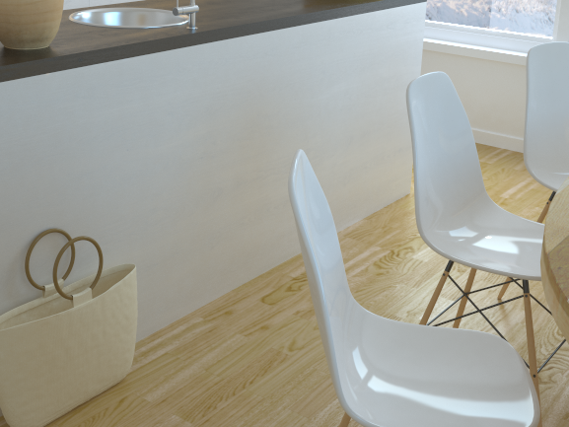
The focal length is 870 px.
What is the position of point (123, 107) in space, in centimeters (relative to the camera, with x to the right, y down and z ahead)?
(-46, -30, 246)

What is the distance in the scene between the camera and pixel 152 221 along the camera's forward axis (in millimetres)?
2690

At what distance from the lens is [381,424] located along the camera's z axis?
5.31 feet

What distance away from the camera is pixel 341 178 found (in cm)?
360

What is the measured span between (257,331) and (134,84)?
3.02ft

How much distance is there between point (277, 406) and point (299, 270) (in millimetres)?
882

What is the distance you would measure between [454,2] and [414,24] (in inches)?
50.3

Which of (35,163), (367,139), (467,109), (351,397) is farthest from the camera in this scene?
(467,109)

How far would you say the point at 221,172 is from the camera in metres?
2.92

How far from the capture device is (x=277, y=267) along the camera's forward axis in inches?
131

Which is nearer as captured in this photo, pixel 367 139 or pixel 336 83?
pixel 336 83

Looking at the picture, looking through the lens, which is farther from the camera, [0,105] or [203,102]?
[203,102]

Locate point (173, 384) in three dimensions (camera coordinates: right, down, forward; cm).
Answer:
(-32, 49, 258)

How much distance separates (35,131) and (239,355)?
3.17ft

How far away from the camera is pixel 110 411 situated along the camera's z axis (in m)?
2.44

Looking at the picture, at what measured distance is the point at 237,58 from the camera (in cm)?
283

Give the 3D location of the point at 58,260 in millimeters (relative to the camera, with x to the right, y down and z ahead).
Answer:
(-575, 119, 2235)

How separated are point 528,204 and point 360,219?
0.85m

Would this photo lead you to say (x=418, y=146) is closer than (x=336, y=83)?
Yes

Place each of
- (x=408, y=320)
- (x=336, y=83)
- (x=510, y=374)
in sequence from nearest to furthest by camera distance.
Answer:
(x=510, y=374), (x=408, y=320), (x=336, y=83)

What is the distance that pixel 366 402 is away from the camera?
1.70 metres

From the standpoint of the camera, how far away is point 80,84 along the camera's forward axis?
2.30 m

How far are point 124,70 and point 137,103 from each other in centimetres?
12
